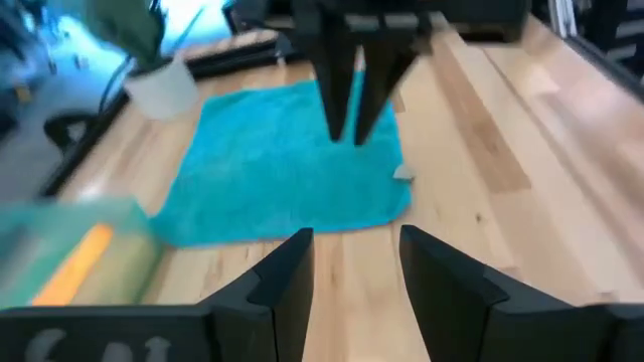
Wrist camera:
Weighing pixel 552,160 against pixel 466,113 for camera distance, the nearer is pixel 552,160.
In the depth comparison of pixel 414,205 and pixel 416,256, the closer one is pixel 416,256.
The range from the camera to pixel 318,202 is 0.340 m.
